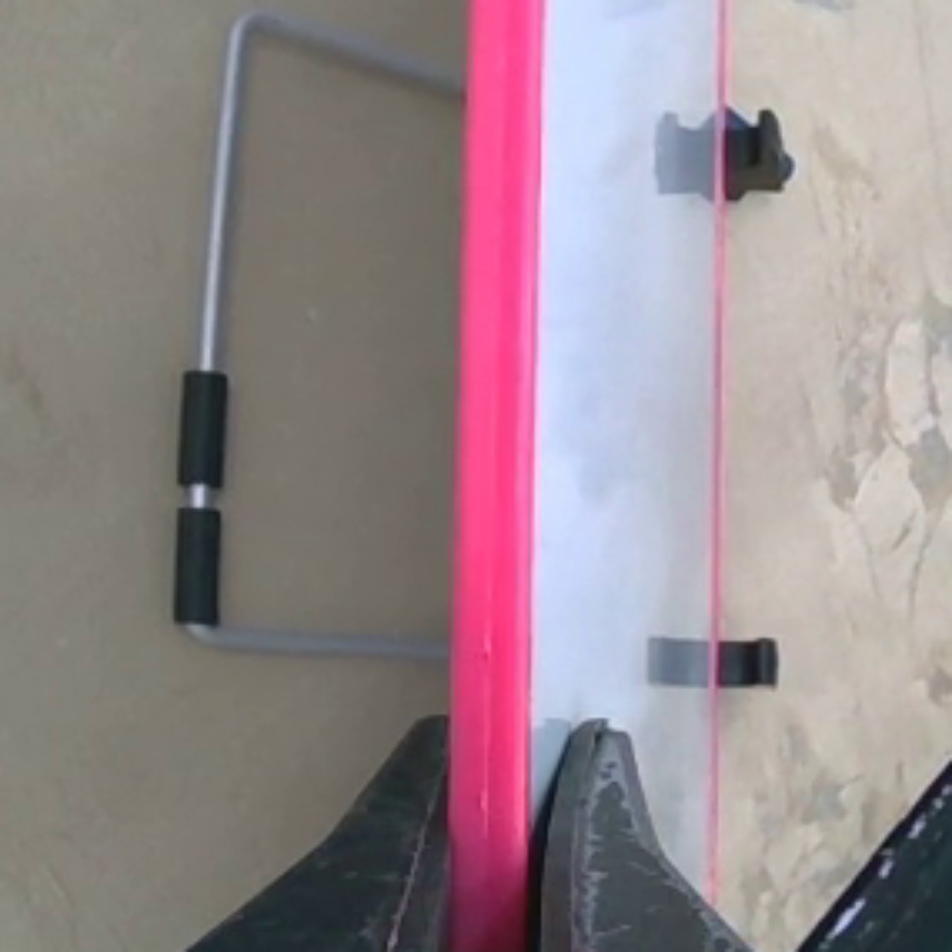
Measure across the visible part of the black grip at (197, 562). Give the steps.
True size ≈ 2.7 cm
Edge pixels: (197, 509), (197, 622)
Size in pixels = 622 - 509 = 113 px
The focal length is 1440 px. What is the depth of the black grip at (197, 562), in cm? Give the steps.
Distance from the camera = focal length × true size / size in pixels = 1440 × 2.7 / 113 = 34.4 cm
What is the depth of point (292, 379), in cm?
36.2
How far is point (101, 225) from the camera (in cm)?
33.5
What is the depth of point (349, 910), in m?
0.10
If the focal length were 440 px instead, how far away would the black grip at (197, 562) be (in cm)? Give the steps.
Distance from the camera = focal length × true size / size in pixels = 440 × 2.7 / 113 = 10.5 cm
